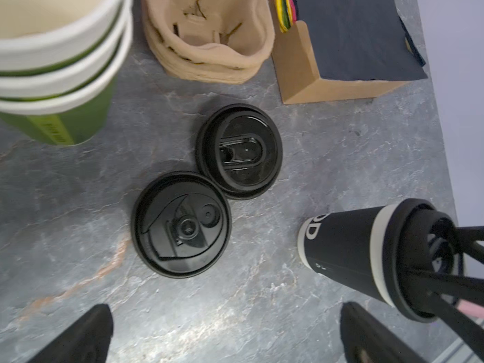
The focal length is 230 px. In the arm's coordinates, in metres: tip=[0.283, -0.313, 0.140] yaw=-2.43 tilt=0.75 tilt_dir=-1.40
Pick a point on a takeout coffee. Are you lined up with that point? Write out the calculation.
Takeout coffee: pixel (344, 247)
Where the gripper would land if lowered vertically: (160, 272)
Gap right in the picture ≈ 0.155 m
Gap up in the picture ≈ 0.016 m
Picture right, in the arm's axes = (cos(yaw), sin(yaw)) = (cos(-2.43), sin(-2.43)) = (-0.757, -0.653)
Picture up, in the arm's axes = (-sin(yaw), cos(yaw)) = (0.653, -0.757)
Move = gap right × picture right + gap up × picture up = 0.155 × (-0.757, -0.653) + 0.016 × (0.653, -0.757) = (-0.107, -0.113) m
Goal = tip + move = (0.283, -0.313) + (-0.107, -0.113) = (0.176, -0.426) m
Length of the move = √((-0.107)² + (-0.113)²) = 0.156 m
Lined up (within 0.02 m)? 0.156 ≥ 0.02, so no
